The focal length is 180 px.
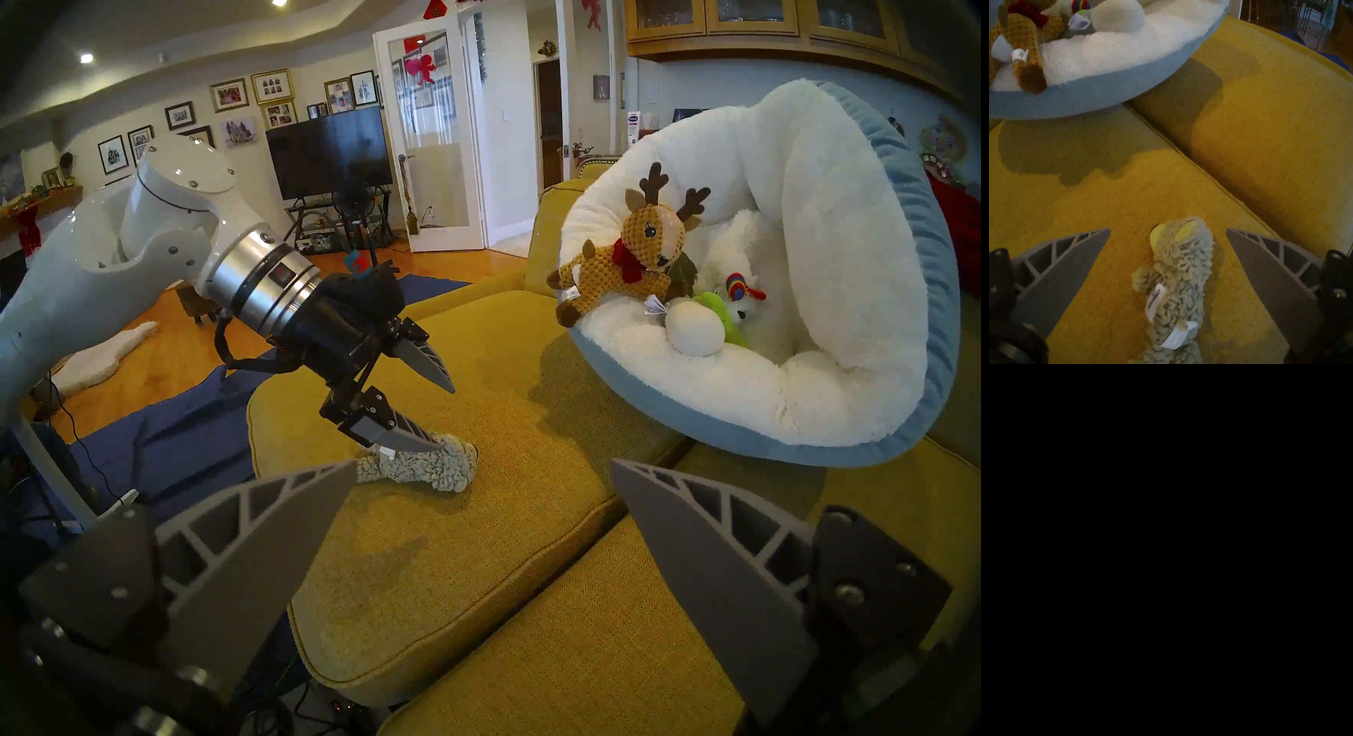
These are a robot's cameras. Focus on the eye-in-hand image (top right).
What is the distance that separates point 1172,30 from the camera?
22.0 centimetres

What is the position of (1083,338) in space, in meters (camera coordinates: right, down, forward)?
(-0.085, 0.154, 0.144)

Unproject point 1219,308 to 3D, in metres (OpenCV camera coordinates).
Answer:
(0.047, 0.122, 0.159)

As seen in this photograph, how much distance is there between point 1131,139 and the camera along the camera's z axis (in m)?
0.276

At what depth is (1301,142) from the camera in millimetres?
262

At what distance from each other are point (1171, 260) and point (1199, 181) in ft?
0.448

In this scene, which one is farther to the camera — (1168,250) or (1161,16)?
(1161,16)

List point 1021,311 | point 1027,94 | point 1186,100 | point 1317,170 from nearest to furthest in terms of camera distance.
point 1021,311 < point 1027,94 < point 1317,170 < point 1186,100

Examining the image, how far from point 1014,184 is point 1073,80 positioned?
17.8cm

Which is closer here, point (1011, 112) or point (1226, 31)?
point (1011, 112)

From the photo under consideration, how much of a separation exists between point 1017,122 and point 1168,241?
0.363 m

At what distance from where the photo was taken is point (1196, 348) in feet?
0.426

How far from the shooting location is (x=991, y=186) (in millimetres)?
231

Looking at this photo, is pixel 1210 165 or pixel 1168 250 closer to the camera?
pixel 1168 250

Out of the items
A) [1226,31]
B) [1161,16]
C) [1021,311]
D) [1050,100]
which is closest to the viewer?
[1021,311]

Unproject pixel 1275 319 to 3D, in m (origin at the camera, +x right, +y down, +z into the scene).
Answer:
(0.045, 0.058, 0.065)

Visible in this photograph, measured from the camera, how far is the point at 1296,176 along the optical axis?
244mm

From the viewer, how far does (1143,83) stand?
237 mm

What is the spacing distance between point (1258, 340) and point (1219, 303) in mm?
57

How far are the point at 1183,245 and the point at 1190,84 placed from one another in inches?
12.10

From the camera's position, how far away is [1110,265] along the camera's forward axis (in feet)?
0.591

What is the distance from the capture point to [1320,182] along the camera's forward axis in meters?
0.236

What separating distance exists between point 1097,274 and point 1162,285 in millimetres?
87
